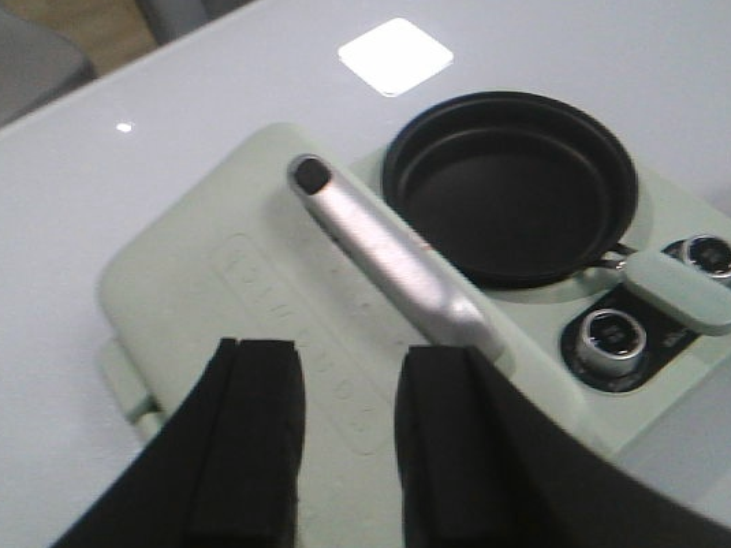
From the camera, how far is the surface at (208, 388) (inches)? Roughly is fine.

About 4 inches from the camera.

please estimate depth for the surface at (278, 64)
Answer in inches. Roughly is fine.

Around 26 inches.

Give me the range from the camera to the surface at (273, 36). Answer in inches. Roughly is fine.

The camera is 27 inches from the surface at (273, 36).

Please report the distance between the lens and the surface at (267, 182). Answer in inches. Roughly is fine.

It's roughly 15 inches from the lens.

How far is it from the surface at (278, 64) over to the surface at (208, 388) (inches)? Roughly is fine.

24 inches or so.

How far does the surface at (321, 265) lie from the point of view of this shot (inches)? Roughly is fine.

About 14 inches from the camera.

how far is the surface at (273, 36) from the surface at (457, 331) in real life
Answer in inches. Roughly is fine.

Estimated: 19 inches.

Let me know the depth of the surface at (457, 331). Answer in inches. Roughly is fine.

11 inches, roughly.

